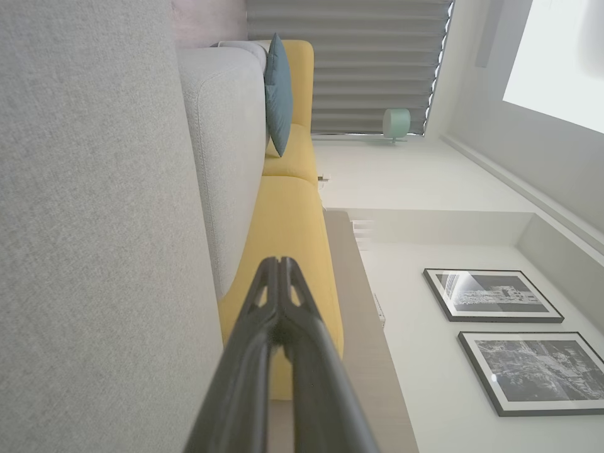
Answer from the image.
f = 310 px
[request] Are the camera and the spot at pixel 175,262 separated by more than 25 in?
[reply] nope
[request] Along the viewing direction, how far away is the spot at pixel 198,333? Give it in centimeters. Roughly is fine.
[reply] approximately 39 cm
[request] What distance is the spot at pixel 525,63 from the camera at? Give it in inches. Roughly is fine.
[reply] approximately 106 in
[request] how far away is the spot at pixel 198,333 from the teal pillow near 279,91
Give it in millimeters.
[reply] approximately 1496 mm
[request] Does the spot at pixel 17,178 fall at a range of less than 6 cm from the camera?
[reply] nope
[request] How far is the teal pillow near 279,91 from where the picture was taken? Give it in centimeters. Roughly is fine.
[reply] approximately 162 cm
